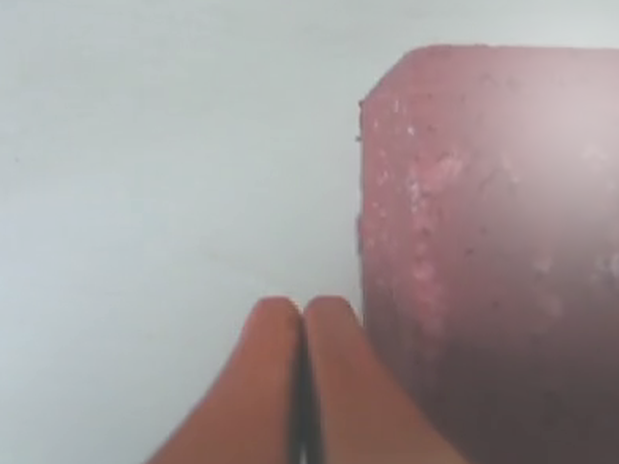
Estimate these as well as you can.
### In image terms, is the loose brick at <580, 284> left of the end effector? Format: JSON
{"result": false}

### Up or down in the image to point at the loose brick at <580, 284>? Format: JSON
{"result": "up"}

